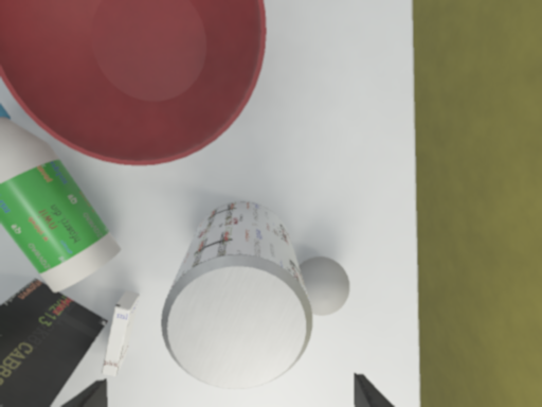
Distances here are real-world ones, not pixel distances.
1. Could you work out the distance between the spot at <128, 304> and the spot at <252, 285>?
142 mm.
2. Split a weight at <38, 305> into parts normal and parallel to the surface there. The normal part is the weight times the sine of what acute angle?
0°.
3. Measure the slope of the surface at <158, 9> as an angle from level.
0°.
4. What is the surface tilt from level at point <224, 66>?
37°.
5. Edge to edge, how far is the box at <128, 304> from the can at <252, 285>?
52 mm.
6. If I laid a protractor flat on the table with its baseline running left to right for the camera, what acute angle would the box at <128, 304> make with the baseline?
74°.
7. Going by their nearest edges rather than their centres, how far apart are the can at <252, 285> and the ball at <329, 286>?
4 mm.
